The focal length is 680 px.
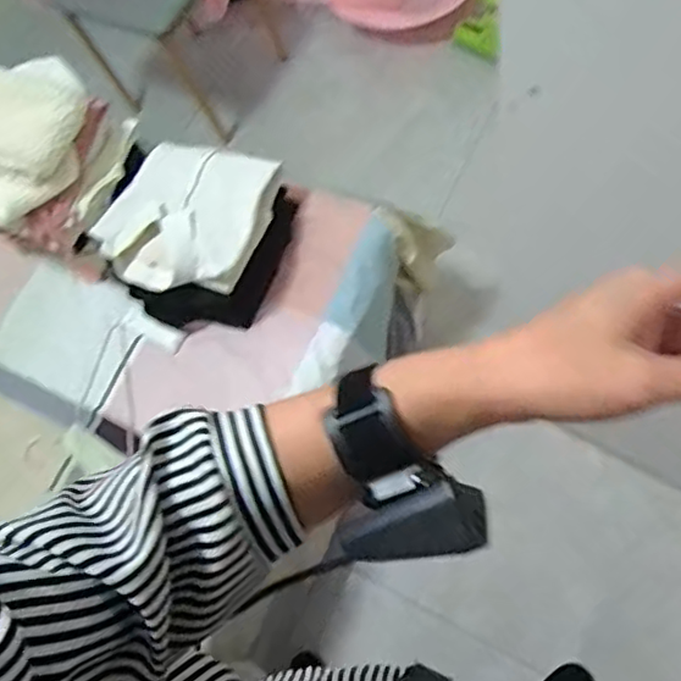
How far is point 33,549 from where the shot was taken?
1.017 feet

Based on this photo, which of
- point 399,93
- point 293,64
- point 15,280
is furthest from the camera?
point 293,64

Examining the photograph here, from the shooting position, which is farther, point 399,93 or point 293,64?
point 293,64

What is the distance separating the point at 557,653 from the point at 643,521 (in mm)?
282

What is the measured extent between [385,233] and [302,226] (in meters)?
0.163

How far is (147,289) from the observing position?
113.3cm

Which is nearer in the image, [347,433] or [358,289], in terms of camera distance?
[347,433]

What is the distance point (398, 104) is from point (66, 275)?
900mm

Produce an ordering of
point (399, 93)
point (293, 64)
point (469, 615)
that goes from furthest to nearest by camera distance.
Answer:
point (293, 64)
point (399, 93)
point (469, 615)

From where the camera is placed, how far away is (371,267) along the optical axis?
45.17 inches

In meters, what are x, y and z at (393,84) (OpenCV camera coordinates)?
(0.138, -0.665, 1.740)

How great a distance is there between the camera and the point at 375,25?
6.086 feet

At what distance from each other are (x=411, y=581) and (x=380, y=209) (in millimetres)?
691

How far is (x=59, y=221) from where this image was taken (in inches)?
46.03

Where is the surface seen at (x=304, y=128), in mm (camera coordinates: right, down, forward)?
(-91, -537, 1698)

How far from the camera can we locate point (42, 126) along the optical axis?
108.3cm

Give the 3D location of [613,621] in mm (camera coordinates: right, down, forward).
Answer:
(483, 497, 1226)

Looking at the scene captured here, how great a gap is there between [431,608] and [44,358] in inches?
35.66

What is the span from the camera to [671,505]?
1226mm

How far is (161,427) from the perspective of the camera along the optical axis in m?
0.350

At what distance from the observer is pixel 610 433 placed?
1.252 m

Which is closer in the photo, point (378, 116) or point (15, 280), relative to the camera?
point (15, 280)

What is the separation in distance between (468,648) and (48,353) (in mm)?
991
